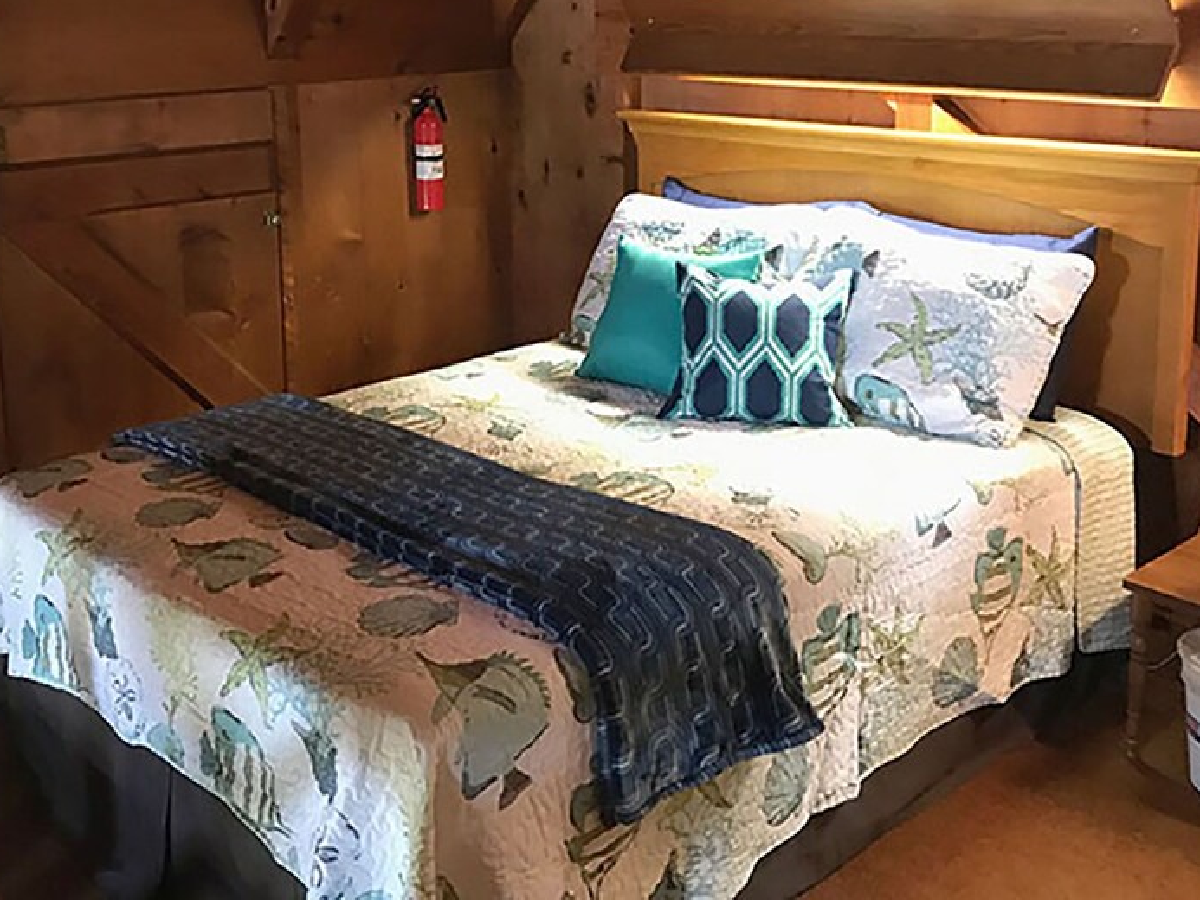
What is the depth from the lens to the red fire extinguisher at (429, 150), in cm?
437.9
